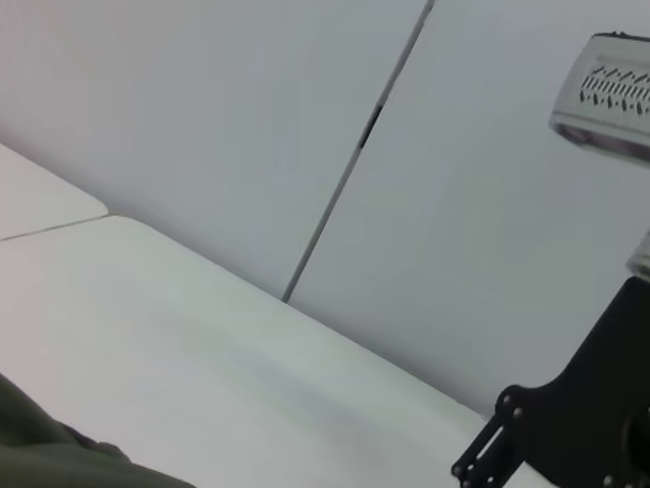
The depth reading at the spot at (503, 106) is 75 cm.
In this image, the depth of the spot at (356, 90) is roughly 77 cm.
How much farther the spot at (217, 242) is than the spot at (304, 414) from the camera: 21 cm.
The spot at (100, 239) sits 75 cm from the camera.
